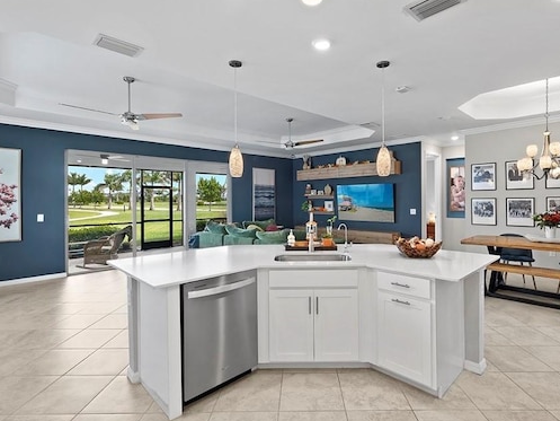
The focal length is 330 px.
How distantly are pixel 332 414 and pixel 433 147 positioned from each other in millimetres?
6616

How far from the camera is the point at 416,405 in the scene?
218cm

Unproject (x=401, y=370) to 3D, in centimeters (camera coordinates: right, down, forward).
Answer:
(91, 119, 241)

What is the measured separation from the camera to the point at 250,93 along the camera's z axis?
397 cm

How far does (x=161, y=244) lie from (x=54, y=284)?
2.11 meters

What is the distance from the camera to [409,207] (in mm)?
7113

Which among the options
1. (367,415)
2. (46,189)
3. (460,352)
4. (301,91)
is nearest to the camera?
(367,415)

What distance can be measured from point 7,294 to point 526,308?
283 inches

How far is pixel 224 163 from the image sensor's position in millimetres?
8218

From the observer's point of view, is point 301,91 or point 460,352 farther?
point 301,91

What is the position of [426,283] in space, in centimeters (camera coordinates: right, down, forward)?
(102, 51, 223)

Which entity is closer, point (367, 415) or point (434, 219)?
point (367, 415)

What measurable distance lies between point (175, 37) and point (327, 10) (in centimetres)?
122

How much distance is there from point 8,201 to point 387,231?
7171 mm

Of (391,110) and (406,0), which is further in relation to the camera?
(391,110)

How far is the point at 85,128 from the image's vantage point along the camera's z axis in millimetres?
6197

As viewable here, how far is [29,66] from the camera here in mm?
3903

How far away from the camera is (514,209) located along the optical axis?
5579mm

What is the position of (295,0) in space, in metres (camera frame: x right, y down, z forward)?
(0.11, -1.37, 2.14)

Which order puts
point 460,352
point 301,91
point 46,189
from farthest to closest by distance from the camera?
point 46,189, point 301,91, point 460,352

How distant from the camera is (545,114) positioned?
192 inches

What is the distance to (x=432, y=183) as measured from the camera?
314 inches

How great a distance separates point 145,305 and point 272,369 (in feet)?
3.78
